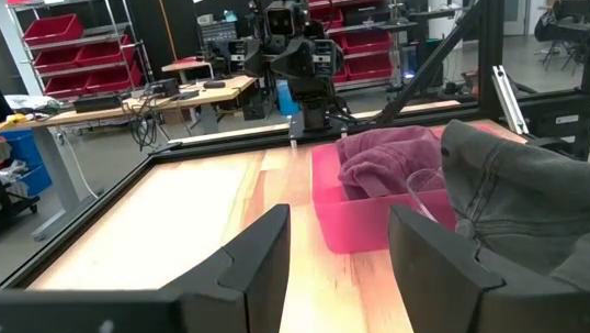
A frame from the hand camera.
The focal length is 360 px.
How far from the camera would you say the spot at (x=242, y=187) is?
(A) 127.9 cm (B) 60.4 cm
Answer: (B) 60.4 cm
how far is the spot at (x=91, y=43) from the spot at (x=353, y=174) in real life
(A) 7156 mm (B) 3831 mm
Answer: (B) 3831 mm
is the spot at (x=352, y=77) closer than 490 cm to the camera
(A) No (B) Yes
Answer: (B) Yes
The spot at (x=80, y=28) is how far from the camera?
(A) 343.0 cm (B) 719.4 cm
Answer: (A) 343.0 cm
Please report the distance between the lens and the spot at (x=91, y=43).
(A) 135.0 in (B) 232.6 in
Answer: (A) 135.0 in
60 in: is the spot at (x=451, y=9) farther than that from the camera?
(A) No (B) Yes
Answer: (B) Yes
